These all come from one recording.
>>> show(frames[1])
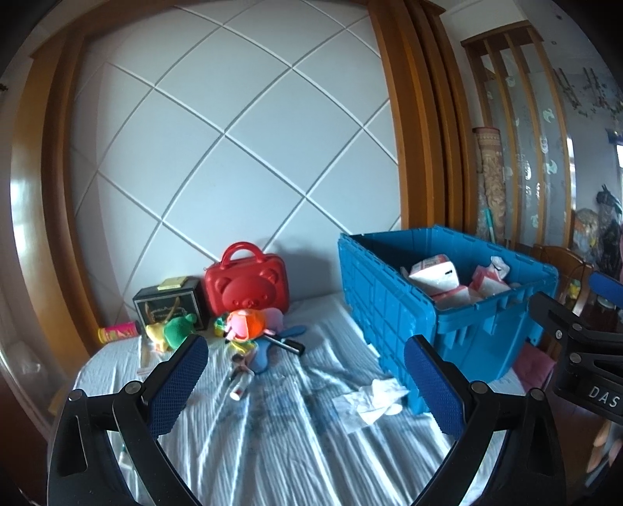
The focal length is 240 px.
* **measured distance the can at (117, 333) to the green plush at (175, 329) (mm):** 357
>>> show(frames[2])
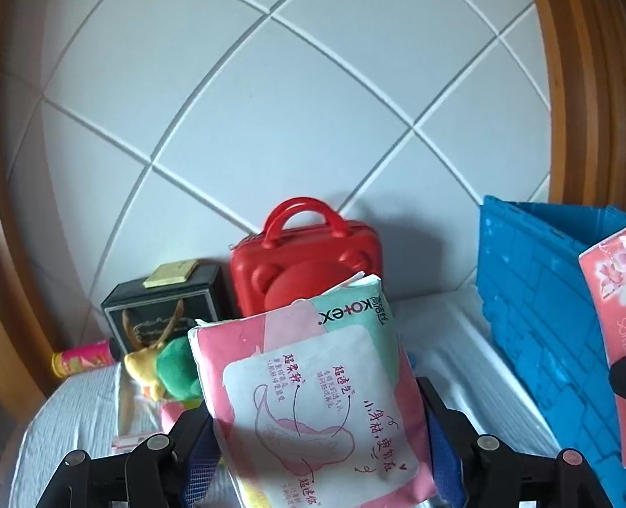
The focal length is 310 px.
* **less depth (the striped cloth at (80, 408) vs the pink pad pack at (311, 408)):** pink pad pack
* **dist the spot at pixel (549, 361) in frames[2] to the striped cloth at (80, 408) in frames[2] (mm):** 888
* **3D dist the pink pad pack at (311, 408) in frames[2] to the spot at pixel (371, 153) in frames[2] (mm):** 653
